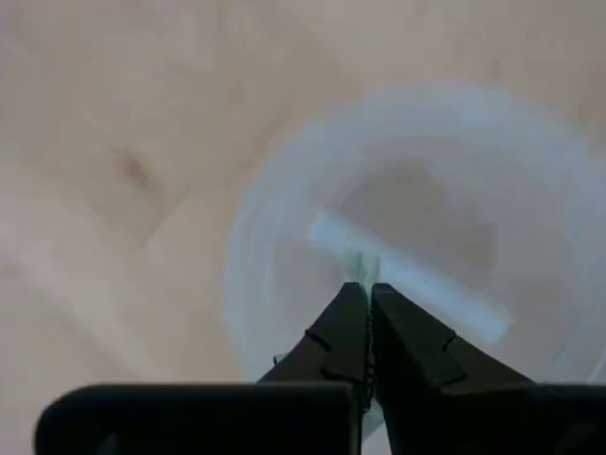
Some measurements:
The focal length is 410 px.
Which of the spot at 380,81 and the spot at 10,417 is at the greater distance from the camera?
=> the spot at 10,417
How much distance lies between the spot at 457,320 and the spot at 380,81, point to point?
=> 95 millimetres
What distance is the spot at 457,320 from the camera at?
=> 156 millimetres
I want to know how far the spot at 275,314 is from the camera.
=> 169 millimetres
How far away does the spot at 456,255 sit from the point where this was shot?
=> 152 millimetres
Can you tell me whether the spot at 577,108 or the spot at 538,379 is closer to the camera?
=> the spot at 577,108
how far is it the spot at 456,255 to the spot at 10,417
=> 223 millimetres
